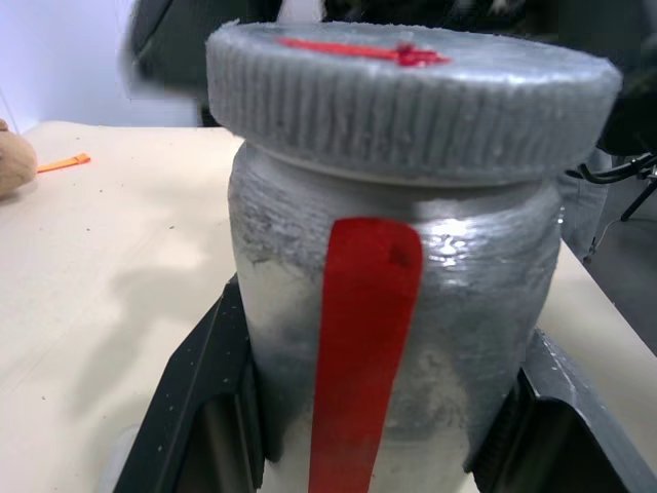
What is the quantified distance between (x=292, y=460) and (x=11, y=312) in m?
0.320

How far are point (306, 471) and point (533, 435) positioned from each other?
0.117 ft

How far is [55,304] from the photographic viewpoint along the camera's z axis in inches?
11.77

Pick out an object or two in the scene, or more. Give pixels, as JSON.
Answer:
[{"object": "jar", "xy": [395, 340]}]

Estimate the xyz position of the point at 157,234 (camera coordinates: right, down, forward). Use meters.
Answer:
(-0.163, -0.013, 0.384)

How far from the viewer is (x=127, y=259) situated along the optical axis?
349mm

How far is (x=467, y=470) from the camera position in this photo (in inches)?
2.66

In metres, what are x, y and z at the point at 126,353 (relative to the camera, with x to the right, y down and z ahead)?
(-0.130, 0.068, 0.259)

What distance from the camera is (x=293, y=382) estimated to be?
5.8 cm

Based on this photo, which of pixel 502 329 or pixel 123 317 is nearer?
pixel 502 329

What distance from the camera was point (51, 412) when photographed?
22.4 cm

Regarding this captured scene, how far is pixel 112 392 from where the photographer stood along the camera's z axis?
0.234 m

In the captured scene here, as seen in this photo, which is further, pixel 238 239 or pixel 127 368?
pixel 127 368

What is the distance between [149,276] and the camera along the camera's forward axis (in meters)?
0.328

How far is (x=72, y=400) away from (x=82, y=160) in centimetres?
40.9

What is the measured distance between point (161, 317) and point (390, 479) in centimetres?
25.9

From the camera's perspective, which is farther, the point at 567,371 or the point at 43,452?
the point at 43,452

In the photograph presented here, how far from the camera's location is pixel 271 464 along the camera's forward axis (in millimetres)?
70
